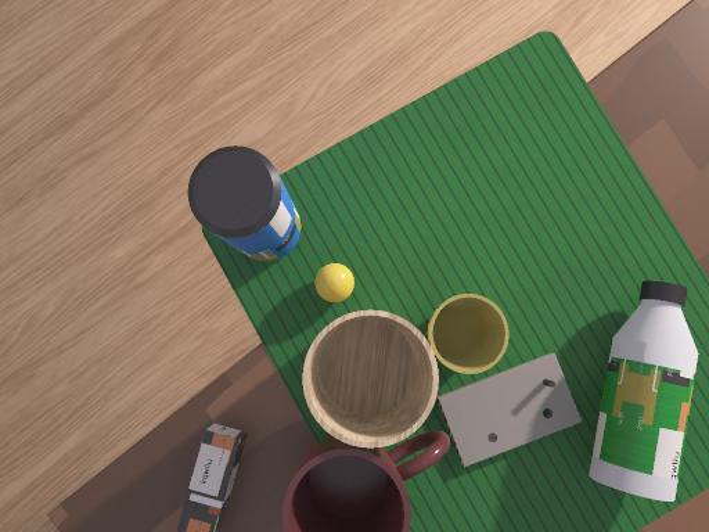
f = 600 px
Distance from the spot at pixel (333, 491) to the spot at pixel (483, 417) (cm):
12.4
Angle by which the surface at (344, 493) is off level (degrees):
0
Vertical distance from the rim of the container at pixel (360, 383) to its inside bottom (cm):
9.7
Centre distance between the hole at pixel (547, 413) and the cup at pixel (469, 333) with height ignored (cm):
8.9
